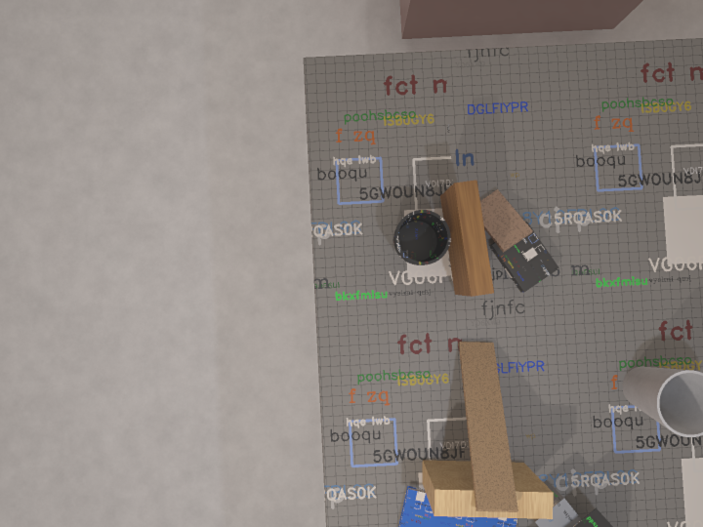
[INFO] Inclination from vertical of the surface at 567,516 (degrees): 90
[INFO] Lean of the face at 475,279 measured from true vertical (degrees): 89
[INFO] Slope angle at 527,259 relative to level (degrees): 0
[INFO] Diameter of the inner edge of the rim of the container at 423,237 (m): 0.062
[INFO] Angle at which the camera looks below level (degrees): 88
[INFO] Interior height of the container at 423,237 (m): 0.063
